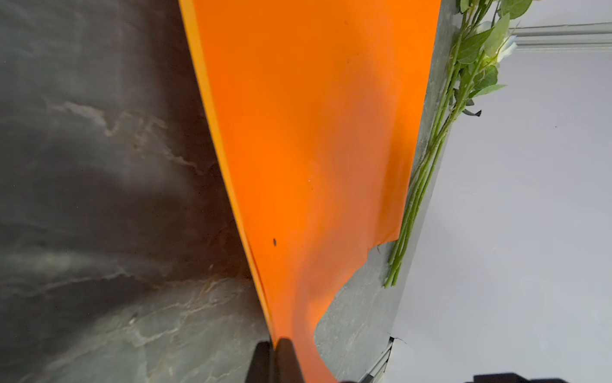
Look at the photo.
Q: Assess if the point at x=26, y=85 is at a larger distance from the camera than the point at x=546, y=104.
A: No.
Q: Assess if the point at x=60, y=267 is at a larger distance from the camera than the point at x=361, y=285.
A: No.
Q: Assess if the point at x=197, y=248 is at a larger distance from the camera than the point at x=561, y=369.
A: No.
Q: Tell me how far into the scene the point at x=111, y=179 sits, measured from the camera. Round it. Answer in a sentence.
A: It's roughly 0.07 metres from the lens.
